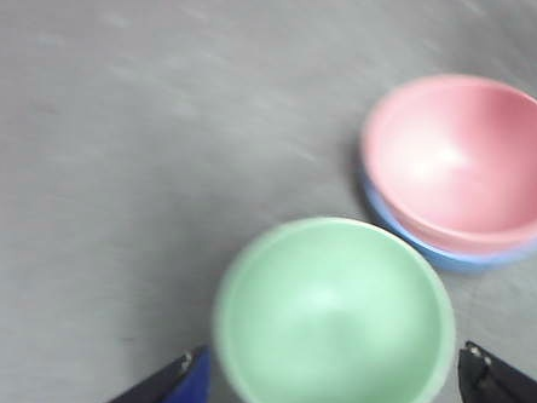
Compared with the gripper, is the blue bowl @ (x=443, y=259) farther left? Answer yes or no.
no
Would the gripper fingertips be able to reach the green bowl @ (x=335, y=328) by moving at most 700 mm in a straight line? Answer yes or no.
yes
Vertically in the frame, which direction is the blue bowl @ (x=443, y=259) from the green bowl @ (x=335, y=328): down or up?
up
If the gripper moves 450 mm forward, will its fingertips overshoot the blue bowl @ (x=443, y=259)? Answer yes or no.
yes
